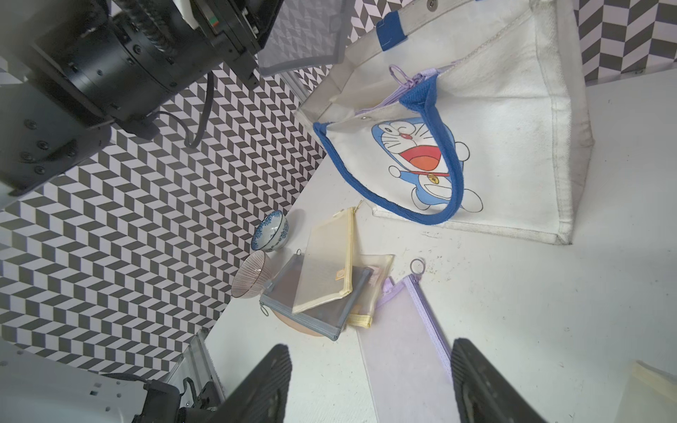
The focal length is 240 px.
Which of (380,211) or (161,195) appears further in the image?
(161,195)

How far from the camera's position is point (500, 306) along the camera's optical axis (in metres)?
0.28

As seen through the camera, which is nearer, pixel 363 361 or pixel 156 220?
pixel 363 361

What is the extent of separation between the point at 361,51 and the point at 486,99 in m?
0.27

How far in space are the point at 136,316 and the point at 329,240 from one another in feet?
1.57

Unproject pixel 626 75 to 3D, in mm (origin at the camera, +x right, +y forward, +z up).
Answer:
(410, 355, 207)

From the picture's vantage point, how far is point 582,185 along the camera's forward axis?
11.46 inches

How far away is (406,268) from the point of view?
380 millimetres

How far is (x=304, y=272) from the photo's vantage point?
468mm

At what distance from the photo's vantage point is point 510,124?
0.20 metres

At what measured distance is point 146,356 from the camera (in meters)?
0.56

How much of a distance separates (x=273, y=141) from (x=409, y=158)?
547 mm

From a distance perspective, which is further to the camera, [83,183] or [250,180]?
[250,180]

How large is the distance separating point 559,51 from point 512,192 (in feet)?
0.45

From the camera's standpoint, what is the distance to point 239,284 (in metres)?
0.56

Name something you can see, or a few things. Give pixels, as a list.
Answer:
- grey mesh pencil pouch (305, 37)

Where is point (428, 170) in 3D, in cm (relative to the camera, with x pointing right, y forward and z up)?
(9.0, 28.9, 5.8)

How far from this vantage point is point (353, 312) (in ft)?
1.26
